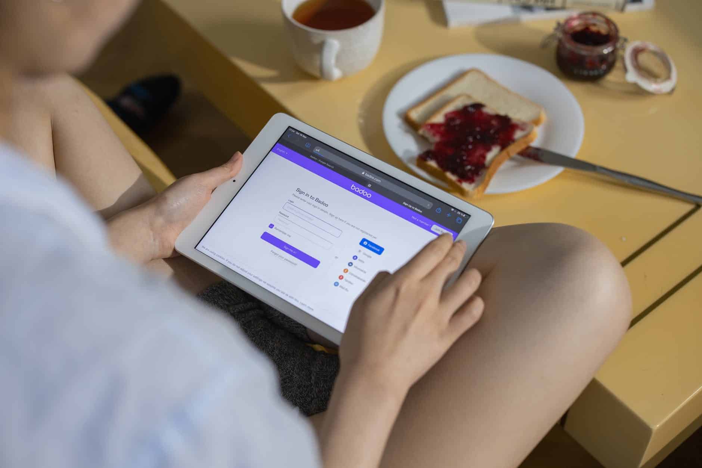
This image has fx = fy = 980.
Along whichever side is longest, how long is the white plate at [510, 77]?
8.7 inches
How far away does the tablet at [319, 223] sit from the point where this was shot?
36.6 inches
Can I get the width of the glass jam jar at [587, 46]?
3.1 inches
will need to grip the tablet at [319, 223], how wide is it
7.8 inches
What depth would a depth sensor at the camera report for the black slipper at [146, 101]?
59.0 inches
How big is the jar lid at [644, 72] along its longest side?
2.8 inches
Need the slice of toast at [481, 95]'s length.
5.8 inches
